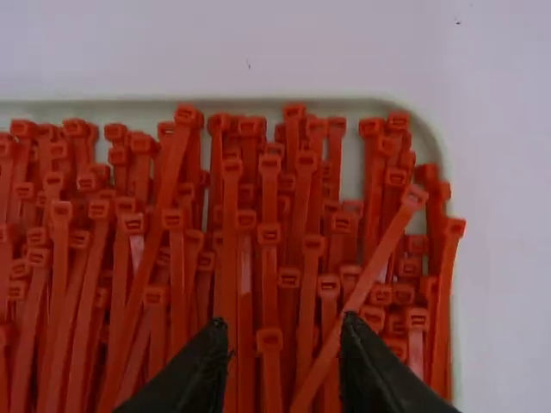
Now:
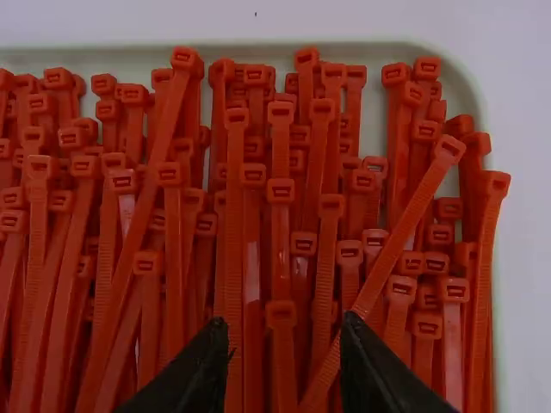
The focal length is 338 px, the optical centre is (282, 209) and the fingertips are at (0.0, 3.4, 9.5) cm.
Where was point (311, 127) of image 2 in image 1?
[296, 177]
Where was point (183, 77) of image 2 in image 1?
[185, 132]
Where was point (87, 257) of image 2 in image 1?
[103, 290]
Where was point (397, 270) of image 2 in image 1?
[369, 301]
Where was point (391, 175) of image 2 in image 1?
[366, 214]
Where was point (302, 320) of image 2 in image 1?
[288, 345]
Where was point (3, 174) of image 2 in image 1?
[28, 214]
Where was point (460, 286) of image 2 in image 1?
[422, 316]
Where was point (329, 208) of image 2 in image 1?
[311, 247]
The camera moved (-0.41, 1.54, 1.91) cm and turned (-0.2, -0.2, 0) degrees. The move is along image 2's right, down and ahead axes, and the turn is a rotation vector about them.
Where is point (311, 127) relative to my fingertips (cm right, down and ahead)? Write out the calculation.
Same point in image 1: (296, 177)
Lens distortion: small
Without the rotation = (296, 177) rotated by (0.2, 0.2, 0) degrees = (297, 176)
Shift in y = 176 − 127 = 49 px
Pixels from centre = 176 − 209 = -33 px
Depth = (focal length × move down − pixels from centre × move ahead) ÷ shift = (338 × 1.54 − (-33) × 1.91) ÷ 49 = (520.52 − (-63.03)) ÷ 49 = 583.55 ÷ 49 = 11.9 cm
Right of the camera = (x − centre x) × depth ÷ focal length = (311 − 282) × 11.9 ÷ 338 = 1.0 cm
Down from the camera = (y − centre y) × depth ÷ focal length = (127 − 209) × 11.9 ÷ 338 = -2.9 cm
From the fingertips = (right, down, depth) − fingertips = (1.0, -2.9, 11.9) − (0.0, 3.4, 9.5) = (1.0, -6.3, 2.4) cm
Between the fingers? no
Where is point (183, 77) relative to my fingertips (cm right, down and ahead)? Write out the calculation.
Same point in image 1: (185, 132)
Lens distortion: small
Without the rotation = (185, 132) rotated by (0.2, 0.2, 0) degrees = (186, 131)
Shift in y = 131 − 77 = 54 px
Pixels from centre = 131 − 209 = -78 px
Depth = (focal length × move down − pixels from centre × move ahead) ÷ shift = (338 × 1.54 − (-78) × 1.91) ÷ 54 = (520.52 − (-148.98)) ÷ 54 = 669.5 ÷ 54 = 12.4 cm
Right of the camera = (x − centre x) × depth ÷ focal length = (183 − 282) × 12.4 ÷ 338 = -3.6 cm
Down from the camera = (y − centre y) × depth ÷ focal length = (77 − 209) × 12.4 ÷ 338 = -4.8 cm
From the fingertips = (right, down, depth) − fingertips = (-3.6, -4.8, 12.4) − (0.0, 3.4, 9.5) = (-3.6, -8.2, 2.9) cm
Between the fingers? no
